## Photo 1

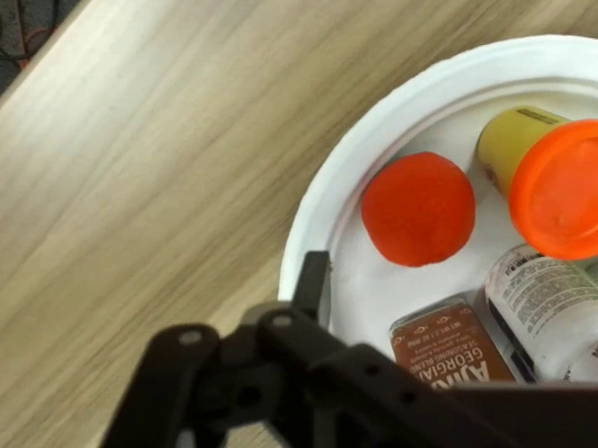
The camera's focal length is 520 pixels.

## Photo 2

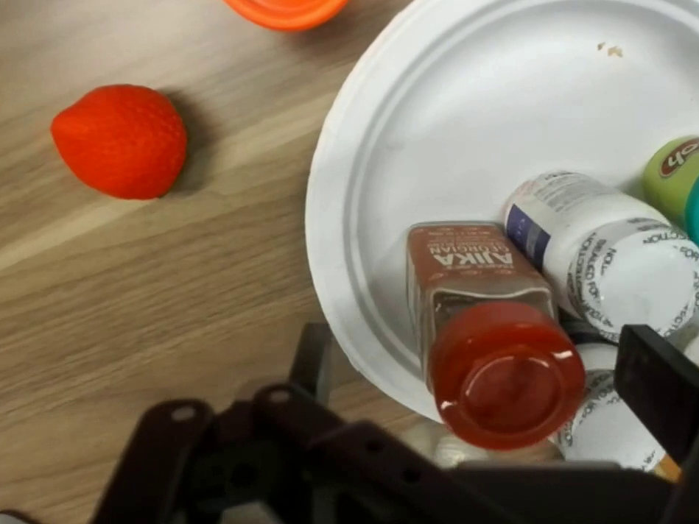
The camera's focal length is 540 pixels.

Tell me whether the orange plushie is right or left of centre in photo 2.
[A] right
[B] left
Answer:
[B]
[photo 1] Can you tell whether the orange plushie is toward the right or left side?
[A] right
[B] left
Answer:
[A]
